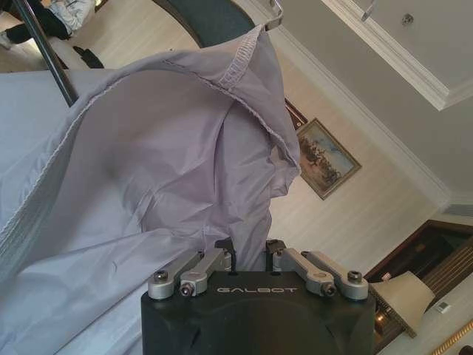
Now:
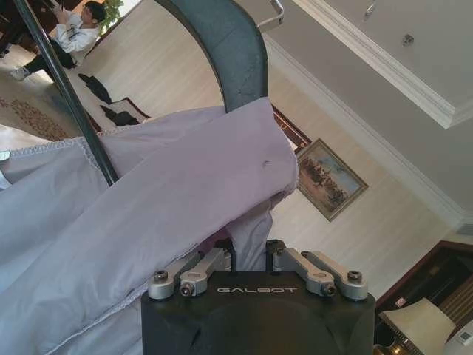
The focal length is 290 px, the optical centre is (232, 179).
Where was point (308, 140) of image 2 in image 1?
[304, 119]
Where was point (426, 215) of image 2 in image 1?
[415, 195]
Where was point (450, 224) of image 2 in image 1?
[438, 204]
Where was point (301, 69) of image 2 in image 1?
[300, 47]
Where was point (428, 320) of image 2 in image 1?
[410, 291]
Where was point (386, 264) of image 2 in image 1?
[375, 241]
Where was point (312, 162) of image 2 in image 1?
[307, 141]
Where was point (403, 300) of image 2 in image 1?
[389, 275]
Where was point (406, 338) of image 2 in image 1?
[389, 306]
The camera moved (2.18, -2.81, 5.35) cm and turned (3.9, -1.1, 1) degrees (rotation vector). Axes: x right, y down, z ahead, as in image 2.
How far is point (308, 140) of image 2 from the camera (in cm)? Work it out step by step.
Match in image 1: (304, 119)
Lens distortion: small
With the camera's turn undone = (304, 119) rotated by (-3.9, 1.1, -1) degrees = (308, 138)
Parallax in y = 138 − 140 = -2 px, too small to triangulate
Estimated depth ≈ 353.5 cm
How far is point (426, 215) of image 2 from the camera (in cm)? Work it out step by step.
Match in image 1: (415, 195)
Lens distortion: small
With the camera's turn undone = (415, 195) rotated by (-3.9, 1.1, -1) degrees = (424, 212)
Parallax in y = 212 − 215 = -3 px, too small to triangulate
Estimated depth ≈ 329.6 cm
